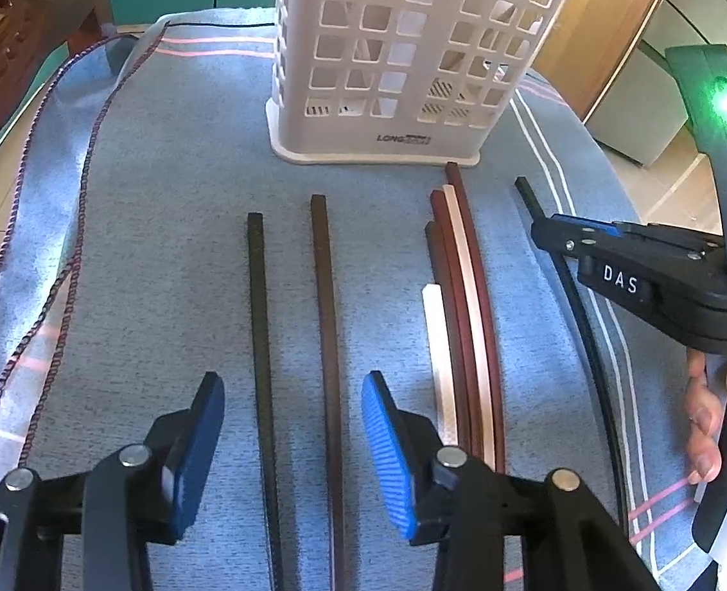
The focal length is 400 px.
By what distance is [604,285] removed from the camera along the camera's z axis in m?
0.175

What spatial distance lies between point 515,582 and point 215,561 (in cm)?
13.3

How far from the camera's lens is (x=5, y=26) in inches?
3.59

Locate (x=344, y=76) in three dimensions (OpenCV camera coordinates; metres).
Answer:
(-0.006, -0.111, 0.178)

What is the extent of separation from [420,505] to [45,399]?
0.467 feet

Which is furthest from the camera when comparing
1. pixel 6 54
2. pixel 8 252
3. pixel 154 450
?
pixel 8 252

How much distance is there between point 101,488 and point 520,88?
405mm

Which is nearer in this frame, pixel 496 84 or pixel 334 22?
pixel 334 22

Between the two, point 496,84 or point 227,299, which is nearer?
point 227,299

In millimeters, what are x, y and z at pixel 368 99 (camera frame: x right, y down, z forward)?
(6, -106, 197)

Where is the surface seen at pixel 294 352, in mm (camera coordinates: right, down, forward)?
(-29, 24, 166)

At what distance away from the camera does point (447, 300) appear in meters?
0.196

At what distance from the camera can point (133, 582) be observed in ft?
0.131

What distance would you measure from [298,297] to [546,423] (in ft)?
0.463

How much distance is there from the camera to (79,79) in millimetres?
195

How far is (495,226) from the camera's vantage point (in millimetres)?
236

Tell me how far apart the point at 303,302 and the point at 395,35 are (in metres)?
0.137

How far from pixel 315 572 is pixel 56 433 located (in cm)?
11.5

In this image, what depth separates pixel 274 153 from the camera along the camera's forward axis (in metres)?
0.218

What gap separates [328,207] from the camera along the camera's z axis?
0.687ft

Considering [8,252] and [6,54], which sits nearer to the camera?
[6,54]

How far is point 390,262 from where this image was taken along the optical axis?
202 millimetres

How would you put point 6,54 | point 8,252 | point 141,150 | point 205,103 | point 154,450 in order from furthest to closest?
1. point 205,103
2. point 141,150
3. point 8,252
4. point 6,54
5. point 154,450
